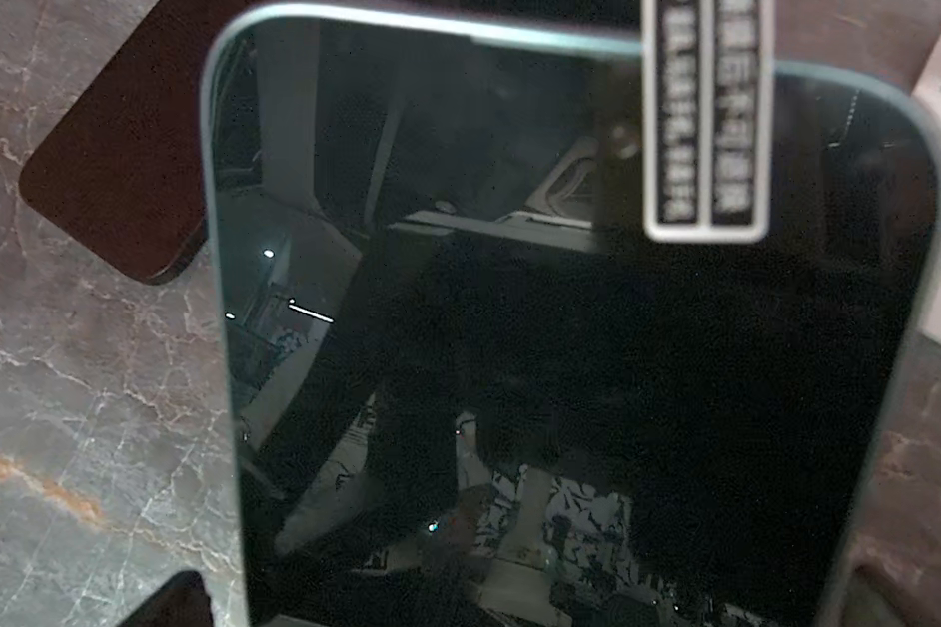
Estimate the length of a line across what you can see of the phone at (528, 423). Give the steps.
Actual span ≈ 7.1 cm
Edge pixels: (230, 418), (878, 431)
Span in pixels = √((878 - 230)² + (431 - 418)²) = 648 px
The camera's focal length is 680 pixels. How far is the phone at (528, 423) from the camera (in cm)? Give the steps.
Distance = focal length × actual span / span in pixels = 680 × 7.1 / 648 = 7.5 cm
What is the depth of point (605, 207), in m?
0.06
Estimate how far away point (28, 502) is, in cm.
20.6
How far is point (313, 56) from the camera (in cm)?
6.4
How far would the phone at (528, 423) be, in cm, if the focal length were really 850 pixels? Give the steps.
Distance = focal length × actual span / span in pixels = 850 × 7.1 / 648 = 9.3 cm
